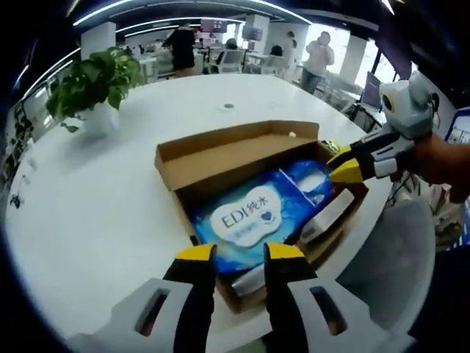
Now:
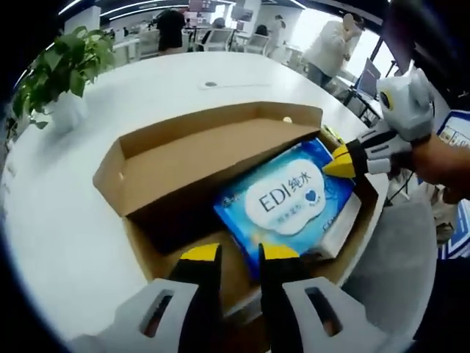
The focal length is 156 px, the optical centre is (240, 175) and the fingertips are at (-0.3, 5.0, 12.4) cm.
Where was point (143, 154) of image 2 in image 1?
[178, 159]
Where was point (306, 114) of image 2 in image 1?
[307, 129]
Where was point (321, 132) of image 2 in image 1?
[318, 143]
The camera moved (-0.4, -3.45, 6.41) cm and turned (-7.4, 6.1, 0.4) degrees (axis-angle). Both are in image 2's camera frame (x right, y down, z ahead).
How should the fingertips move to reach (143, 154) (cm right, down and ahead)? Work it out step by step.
In image 1: (178, 159)
Lens distortion: too large to triangulate
Depth ≈ 20.6 cm
Right of the camera ≈ -15.1 cm
Down from the camera ≈ -3.2 cm
Offset = (right, down, depth) - fingertips = (-15.1, -3.2, 20.6) - (-0.3, 5.0, 12.4) = (-14.8, -8.2, 8.2) cm
If I closed now, would that point be between the fingertips? no
